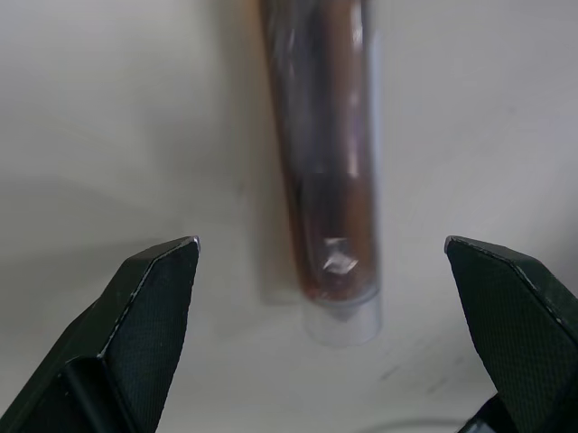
1. Q: distance between point (x=230, y=152) and point (x=221, y=53)?
A) 2.6 centimeters B) 4.7 centimeters C) 1.4 centimeters
A) 2.6 centimeters
2. Work out how far point (x=230, y=152) is from the camera's viewpoint.
A) 2.5 centimeters B) 5.1 centimeters C) 1.3 centimeters D) 10.2 centimeters
D) 10.2 centimeters
3. In this picture, how far from the camera is point (x=104, y=210)?
A) 9.8 centimeters B) 21.3 centimeters
A) 9.8 centimeters
4. please estimate depth for point (x=221, y=53)
A) 35.5 centimeters B) 69.8 centimeters C) 9.2 centimeters D) 18.1 centimeters
C) 9.2 centimeters
5. Any idea how far point (x=129, y=193) is from point (x=104, y=210) in centimetres?
0.8 centimeters
6. For this image, determine the depth of point (x=234, y=198).
A) 10.8 centimeters B) 16.6 centimeters
A) 10.8 centimeters
7. Which of the two, point (x=519, y=256) or point (x=129, y=193), is further from the camera?
A) point (x=519, y=256) B) point (x=129, y=193)
B) point (x=129, y=193)
8. If I'm looking through this camera, how far away is point (x=285, y=103)?
A) 19.8 centimeters B) 2.4 centimeters C) 4.9 centimeters D) 9.9 centimeters
D) 9.9 centimeters
